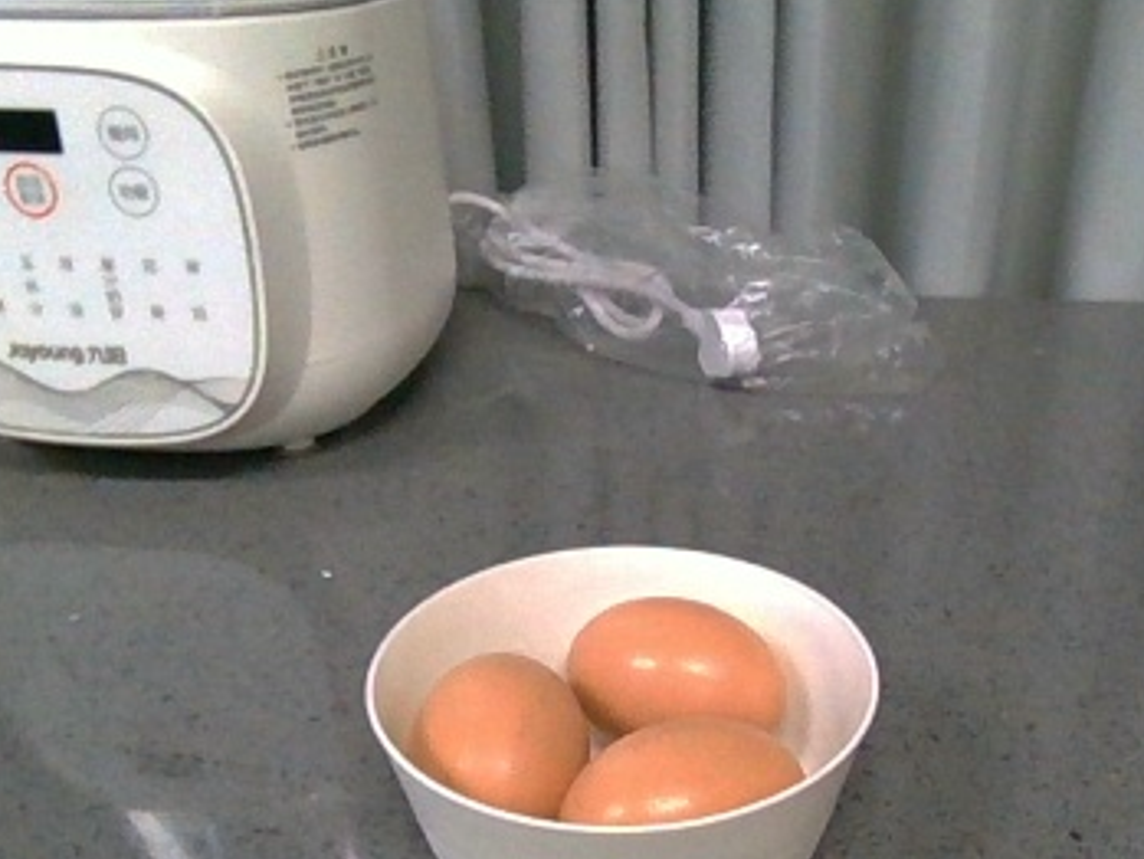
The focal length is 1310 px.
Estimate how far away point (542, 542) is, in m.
0.466
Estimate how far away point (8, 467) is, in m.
0.521
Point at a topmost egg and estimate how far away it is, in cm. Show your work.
Location: (650, 660)
Edges: (568, 666), (778, 662)
Size in the image = √((778 - 568)² + (666 - 662)²) = 210 px
Real size ≈ 5.4 cm
Depth = focal length × real size / size in the image = 1310 × 5.4 / 210 = 33.7 cm
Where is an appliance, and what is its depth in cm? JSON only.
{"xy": [142, 159], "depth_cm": 43.1}
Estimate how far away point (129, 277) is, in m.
0.451
